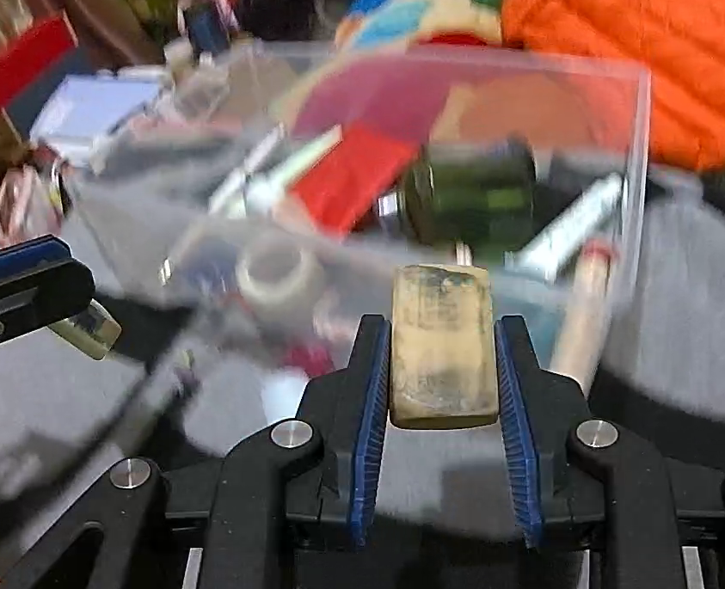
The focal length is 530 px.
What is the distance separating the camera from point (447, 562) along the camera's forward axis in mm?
167

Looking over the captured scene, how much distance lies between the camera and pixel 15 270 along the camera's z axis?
0.167 meters

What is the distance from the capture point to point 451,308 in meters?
0.122

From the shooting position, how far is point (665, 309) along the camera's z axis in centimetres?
21.4

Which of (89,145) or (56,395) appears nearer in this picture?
(56,395)

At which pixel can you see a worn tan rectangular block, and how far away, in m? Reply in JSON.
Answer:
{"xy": [445, 357], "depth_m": 0.117}

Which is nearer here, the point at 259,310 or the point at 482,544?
the point at 482,544

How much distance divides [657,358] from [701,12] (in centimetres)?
41.1

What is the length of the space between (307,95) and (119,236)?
0.511ft

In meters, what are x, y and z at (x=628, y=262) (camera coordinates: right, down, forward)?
(0.078, -0.007, 0.142)

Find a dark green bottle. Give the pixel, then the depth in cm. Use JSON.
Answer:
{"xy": [473, 196], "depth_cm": 23.1}

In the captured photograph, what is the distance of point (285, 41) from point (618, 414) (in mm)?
1044

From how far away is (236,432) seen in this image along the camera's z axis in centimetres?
22.0

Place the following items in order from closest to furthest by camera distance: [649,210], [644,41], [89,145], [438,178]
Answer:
[438,178] < [649,210] < [644,41] < [89,145]

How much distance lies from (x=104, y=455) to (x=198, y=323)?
0.085 m

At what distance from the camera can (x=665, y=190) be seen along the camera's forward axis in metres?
0.243

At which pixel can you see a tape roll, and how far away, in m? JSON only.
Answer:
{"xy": [279, 278], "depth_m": 0.201}

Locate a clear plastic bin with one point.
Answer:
(628, 149)

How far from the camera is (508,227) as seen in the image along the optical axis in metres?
0.239

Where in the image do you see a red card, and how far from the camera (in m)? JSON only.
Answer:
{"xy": [353, 170], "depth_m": 0.286}

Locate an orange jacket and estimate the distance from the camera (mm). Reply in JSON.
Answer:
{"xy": [697, 37], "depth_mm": 383}

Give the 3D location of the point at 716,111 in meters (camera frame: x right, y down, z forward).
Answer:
(0.305, -0.150, 0.365)

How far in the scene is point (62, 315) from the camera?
0.156m
